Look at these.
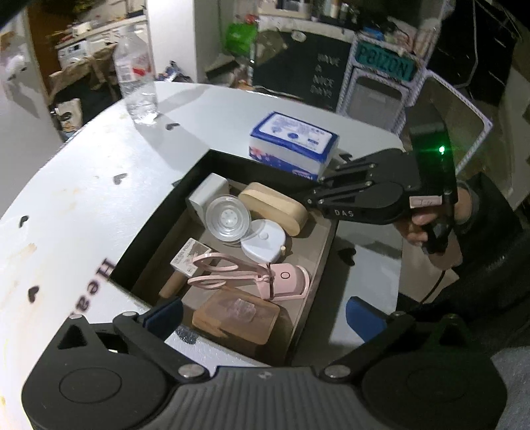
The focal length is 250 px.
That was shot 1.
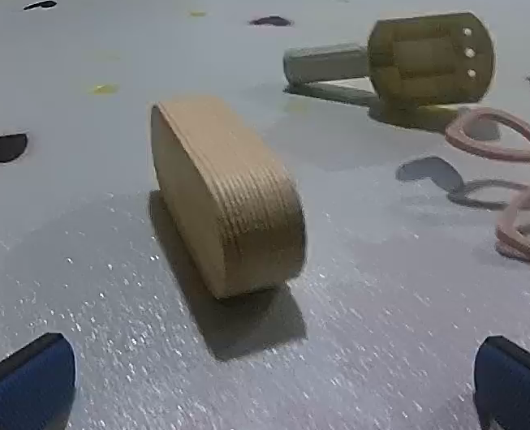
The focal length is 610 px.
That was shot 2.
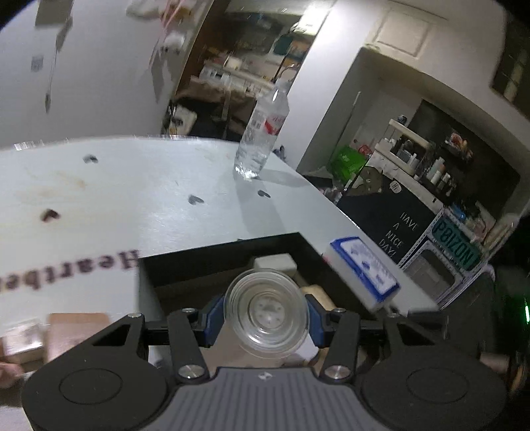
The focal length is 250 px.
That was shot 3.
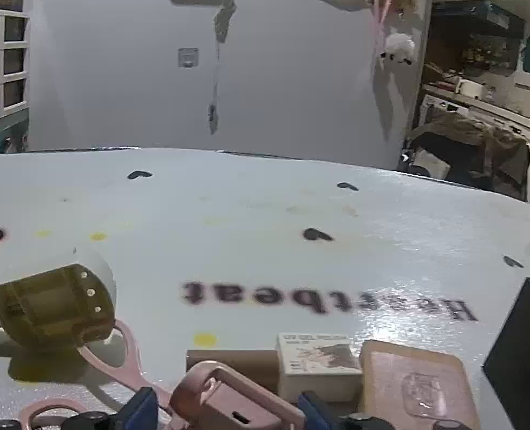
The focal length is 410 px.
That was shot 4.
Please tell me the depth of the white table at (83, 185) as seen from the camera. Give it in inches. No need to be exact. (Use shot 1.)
13
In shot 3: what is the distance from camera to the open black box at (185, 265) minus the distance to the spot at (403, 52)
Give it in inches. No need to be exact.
-31
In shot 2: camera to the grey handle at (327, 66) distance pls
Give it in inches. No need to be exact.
12
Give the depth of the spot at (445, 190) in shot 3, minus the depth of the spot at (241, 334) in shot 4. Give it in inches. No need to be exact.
37
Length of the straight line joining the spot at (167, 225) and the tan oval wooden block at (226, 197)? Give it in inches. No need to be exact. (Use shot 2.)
2
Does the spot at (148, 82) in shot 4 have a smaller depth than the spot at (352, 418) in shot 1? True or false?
false
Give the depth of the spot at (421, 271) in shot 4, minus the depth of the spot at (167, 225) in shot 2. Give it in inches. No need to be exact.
4
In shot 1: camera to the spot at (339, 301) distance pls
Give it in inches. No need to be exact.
11
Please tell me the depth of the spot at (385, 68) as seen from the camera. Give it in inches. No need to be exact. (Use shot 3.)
52
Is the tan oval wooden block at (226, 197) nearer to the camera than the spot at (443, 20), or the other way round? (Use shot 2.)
tan oval wooden block at (226, 197)
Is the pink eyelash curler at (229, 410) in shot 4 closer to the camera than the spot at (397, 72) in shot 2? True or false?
true
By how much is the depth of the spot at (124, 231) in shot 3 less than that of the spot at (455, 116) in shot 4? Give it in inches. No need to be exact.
33
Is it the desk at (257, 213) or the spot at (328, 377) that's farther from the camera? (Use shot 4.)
desk at (257, 213)
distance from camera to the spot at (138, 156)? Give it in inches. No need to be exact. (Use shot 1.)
15
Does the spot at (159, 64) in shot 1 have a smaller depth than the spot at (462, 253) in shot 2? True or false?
false
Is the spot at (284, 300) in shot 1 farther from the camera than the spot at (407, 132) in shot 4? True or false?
false
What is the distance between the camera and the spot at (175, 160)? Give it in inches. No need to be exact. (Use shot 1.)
15
